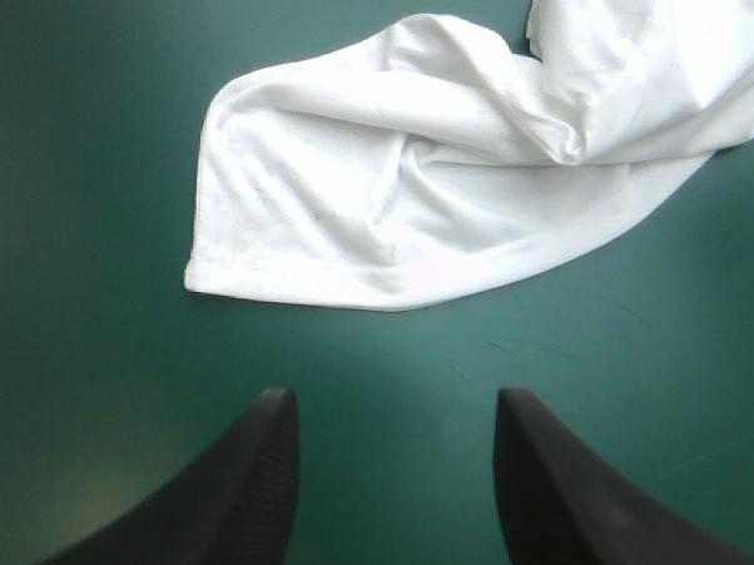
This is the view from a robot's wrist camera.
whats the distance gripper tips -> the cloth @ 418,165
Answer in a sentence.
From the fingertips, the distance to the cloth @ 418,165 comes to 24.1 centimetres.
